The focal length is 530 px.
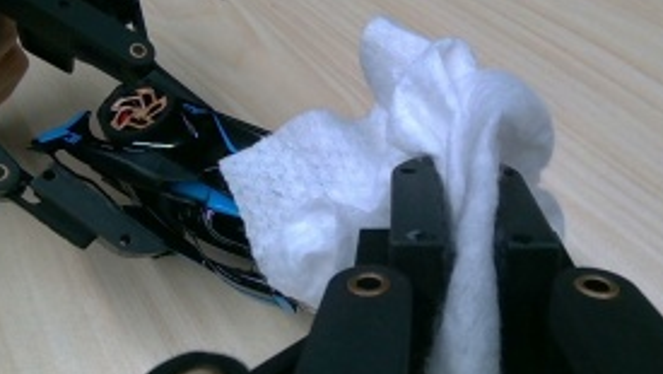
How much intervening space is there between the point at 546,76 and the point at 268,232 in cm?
17.3

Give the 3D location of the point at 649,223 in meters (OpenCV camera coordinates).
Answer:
(0.115, 0.013, 0.176)

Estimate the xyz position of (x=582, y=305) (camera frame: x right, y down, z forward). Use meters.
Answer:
(0.031, 0.015, 0.062)

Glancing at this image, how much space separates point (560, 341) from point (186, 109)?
137 millimetres

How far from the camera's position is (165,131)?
16.6 centimetres

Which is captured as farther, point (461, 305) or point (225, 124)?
point (225, 124)

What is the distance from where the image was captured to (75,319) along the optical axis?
0.199 m

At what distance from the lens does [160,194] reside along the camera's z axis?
0.160 m

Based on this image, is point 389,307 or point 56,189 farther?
point 56,189

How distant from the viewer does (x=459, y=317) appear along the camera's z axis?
7.5 centimetres

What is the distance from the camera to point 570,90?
218 millimetres

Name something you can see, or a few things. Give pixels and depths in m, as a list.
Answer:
- crumpled white wipe [432, 102]: 0.105 m

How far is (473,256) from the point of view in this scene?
0.260 feet

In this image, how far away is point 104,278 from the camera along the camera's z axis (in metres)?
0.207

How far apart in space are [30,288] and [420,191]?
7.07 inches

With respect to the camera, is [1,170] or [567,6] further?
[567,6]

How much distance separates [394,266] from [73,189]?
11.4 cm

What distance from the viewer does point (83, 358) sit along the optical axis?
19.0 centimetres
